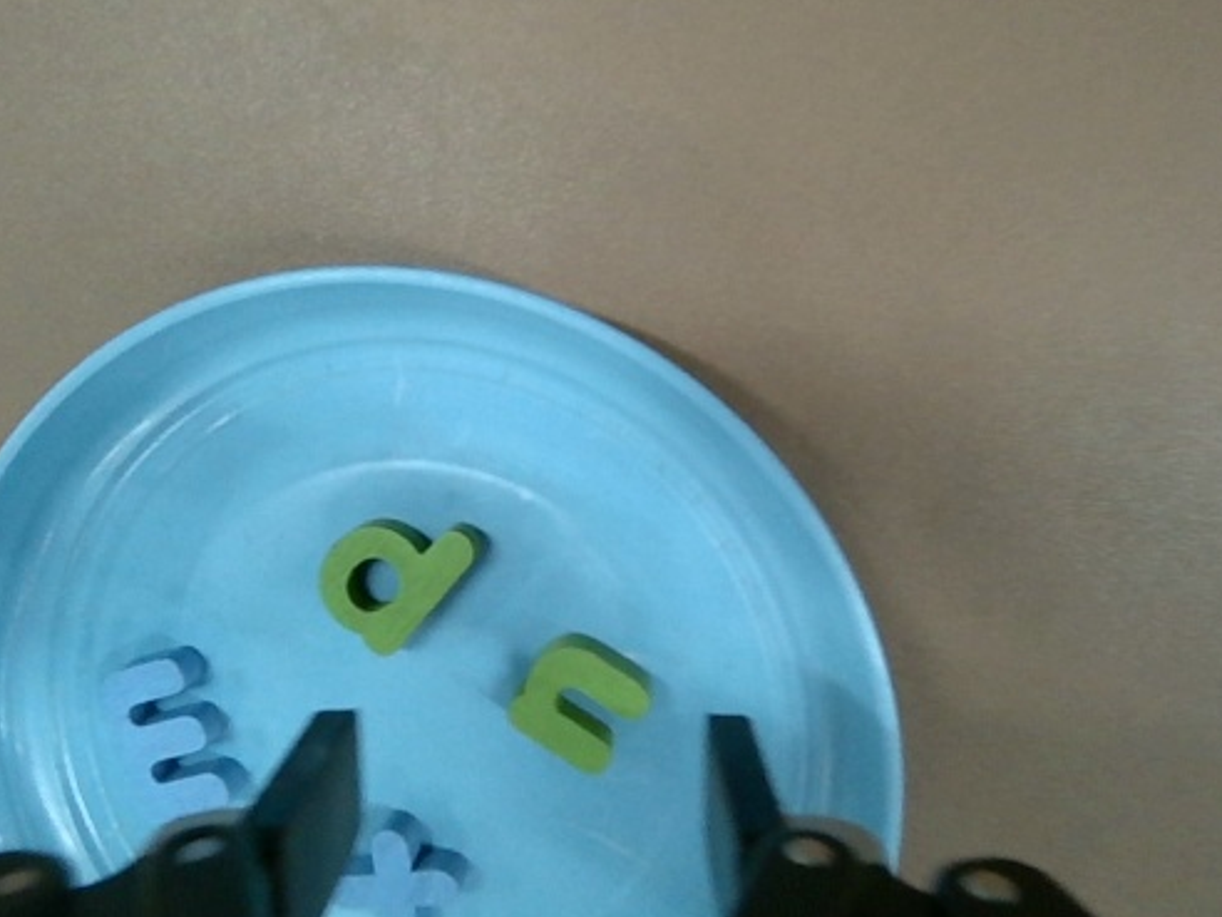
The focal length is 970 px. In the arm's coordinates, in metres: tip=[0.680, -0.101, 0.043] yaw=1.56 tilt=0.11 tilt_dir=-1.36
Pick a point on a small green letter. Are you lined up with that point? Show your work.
Small green letter: at (428, 567)
Spot straight below the gripper: (556, 715)
Error right in the picture ~ -0.026 m
Error up in the picture ~ 0.031 m
Picture right, in the arm's axes = (cos(yaw), sin(yaw)) = (cos(1.56), sin(1.56)) = (0.011, 1.000)
Picture up, in the arm's axes = (-sin(yaw), cos(yaw)) = (-1.000, 0.011)
Move = error right * picture right + error up * picture up = -0.026 * (0.011, 1.000) + 0.031 * (-1.000, 0.011) = (-0.031, -0.026) m
Goal = tip + move = (0.680, -0.101) + (-0.031, -0.026) = (0.649, -0.127) m
Distance to move = sqrt((-0.031)**2 + (-0.026)**2) = 0.040 m
Lined up (within 0.02 m)? 0.040 >= 0.02, so no
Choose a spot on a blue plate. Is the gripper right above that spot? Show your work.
Blue plate: at (152, 525)
Spot straight below the gripper: (556, 715)
Error right in the picture ~ -0.088 m
Error up in the picture ~ 0.038 m
Picture right, in the arm's axes = (cos(yaw), sin(yaw)) = (cos(1.56), sin(1.56)) = (0.011, 1.000)
Picture up, in the arm's axes = (-sin(yaw), cos(yaw)) = (-1.000, 0.011)
Move = error right * picture right + error up * picture up = -0.088 * (0.011, 1.000) + 0.038 * (-1.000, 0.011) = (-0.039, -0.088) m
Goal = tip + move = (0.680, -0.101) + (-0.039, -0.088) = (0.641, -0.189) m
Distance to move = sqrt((-0.039)**2 + (-0.088)**2) = 0.096 m
Lined up (within 0.02 m)? 0.096 >= 0.02, so no
